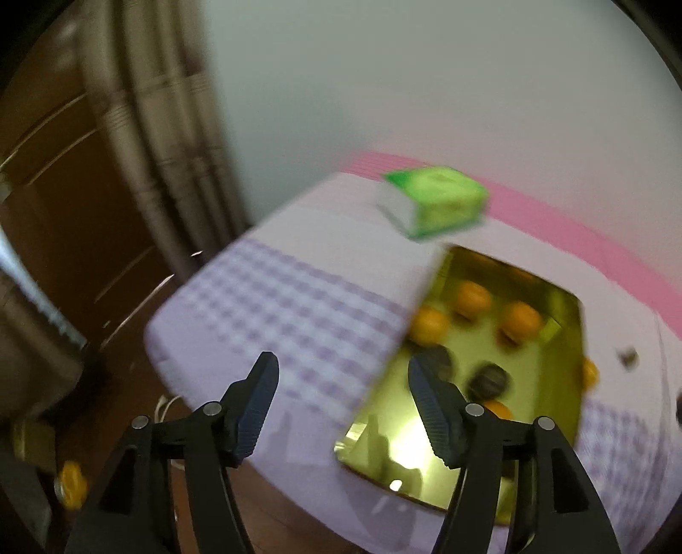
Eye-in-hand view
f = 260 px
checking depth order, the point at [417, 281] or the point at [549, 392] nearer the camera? the point at [549, 392]
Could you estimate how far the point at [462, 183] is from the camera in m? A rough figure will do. 0.33 metres
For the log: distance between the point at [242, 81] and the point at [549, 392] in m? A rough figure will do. 1.02 metres
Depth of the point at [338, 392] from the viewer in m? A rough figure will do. 0.21 metres
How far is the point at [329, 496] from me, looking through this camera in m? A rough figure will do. 0.16 metres
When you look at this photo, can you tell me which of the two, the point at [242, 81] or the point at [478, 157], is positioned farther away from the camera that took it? the point at [242, 81]
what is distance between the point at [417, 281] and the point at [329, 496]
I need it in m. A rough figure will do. 0.24 metres
